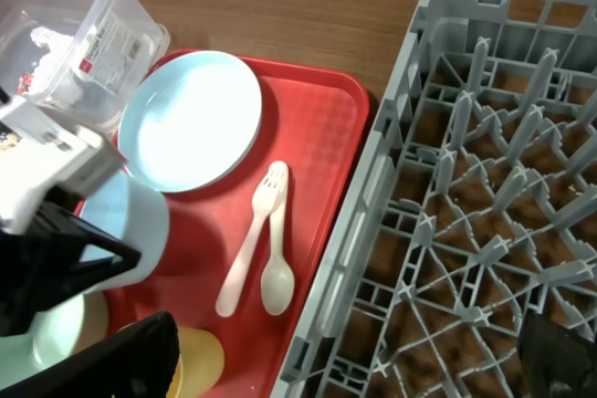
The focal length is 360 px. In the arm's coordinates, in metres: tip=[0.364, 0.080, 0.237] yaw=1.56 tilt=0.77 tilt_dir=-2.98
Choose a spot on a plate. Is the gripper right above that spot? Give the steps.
Plate: at (190, 123)
Going straight down, the gripper lands at: (391, 322)
Error right in the image ≈ -0.236 m
Error up in the image ≈ 0.224 m
Image right, in the arm's axes = (cos(yaw), sin(yaw)) = (cos(1.56), sin(1.56)) = (0.011, 1.000)
Image up, in the arm's axes = (-sin(yaw), cos(yaw)) = (-1.000, 0.011)
Move = error right × image right + error up × image up = -0.236 × (0.011, 1.000) + 0.224 × (-1.000, 0.011) = (-0.227, -0.234) m
New position = tip + move = (0.364, 0.080) + (-0.227, -0.234) = (0.137, -0.154) m
Distance to move = √((-0.227)² + (-0.234)²) = 0.326 m
Lined up (within 0.02 m)? 0.326 ≥ 0.02, so no
